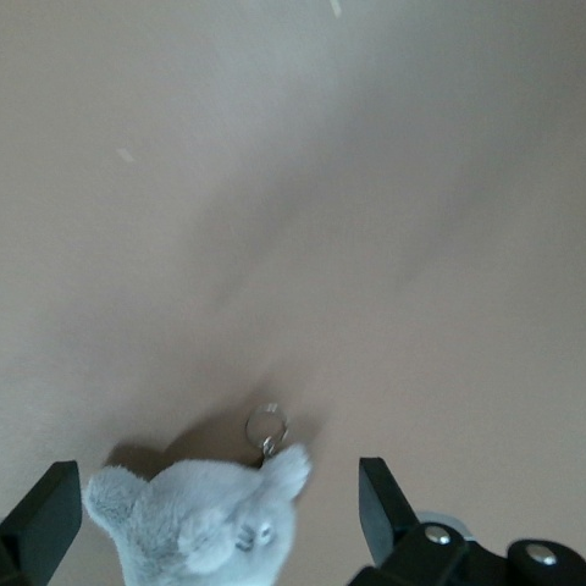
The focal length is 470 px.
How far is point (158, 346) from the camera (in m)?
0.257
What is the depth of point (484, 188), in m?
0.260
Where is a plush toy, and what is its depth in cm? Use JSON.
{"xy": [206, 524], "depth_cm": 20.2}
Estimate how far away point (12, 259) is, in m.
0.242
